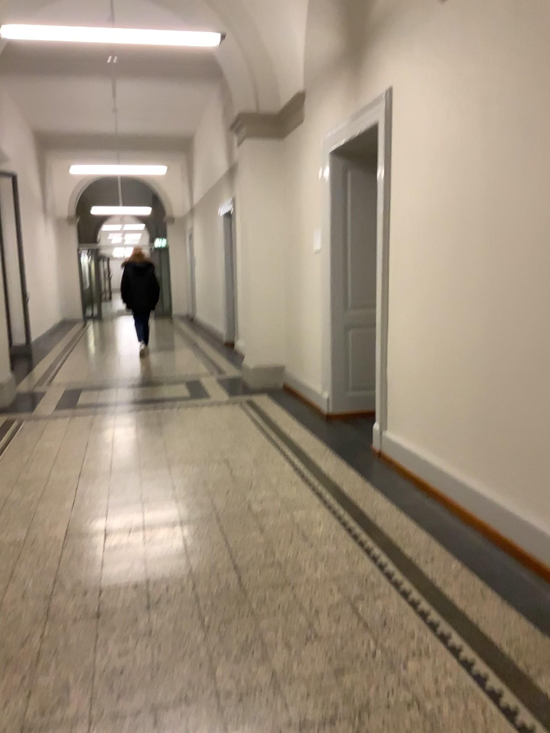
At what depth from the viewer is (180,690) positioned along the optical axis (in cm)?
200

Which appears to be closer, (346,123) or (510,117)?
(510,117)

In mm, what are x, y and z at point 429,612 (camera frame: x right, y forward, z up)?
(607, 2373, -990)

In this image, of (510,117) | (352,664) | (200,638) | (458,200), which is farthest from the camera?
(458,200)

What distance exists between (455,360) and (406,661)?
1686 mm

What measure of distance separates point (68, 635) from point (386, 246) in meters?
2.85

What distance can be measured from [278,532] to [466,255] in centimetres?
174

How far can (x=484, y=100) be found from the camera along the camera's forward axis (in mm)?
2973

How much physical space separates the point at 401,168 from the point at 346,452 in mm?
1969

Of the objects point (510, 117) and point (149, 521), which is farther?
point (149, 521)

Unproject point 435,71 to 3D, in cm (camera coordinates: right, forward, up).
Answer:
(91, 342, 161)

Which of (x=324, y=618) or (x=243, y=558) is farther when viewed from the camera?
(x=243, y=558)

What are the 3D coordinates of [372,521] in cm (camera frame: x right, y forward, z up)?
(52, 321, -86)

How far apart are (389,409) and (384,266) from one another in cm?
96

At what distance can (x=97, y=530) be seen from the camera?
3264 millimetres

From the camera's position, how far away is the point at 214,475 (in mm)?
3971

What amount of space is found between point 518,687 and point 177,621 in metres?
1.24

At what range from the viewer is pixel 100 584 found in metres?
2.67

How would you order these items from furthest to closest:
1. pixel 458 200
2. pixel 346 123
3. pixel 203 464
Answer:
pixel 346 123 > pixel 203 464 > pixel 458 200

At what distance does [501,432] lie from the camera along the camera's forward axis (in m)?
2.95

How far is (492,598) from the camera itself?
8.13 feet

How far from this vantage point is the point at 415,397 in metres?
3.84

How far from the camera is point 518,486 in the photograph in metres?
2.87
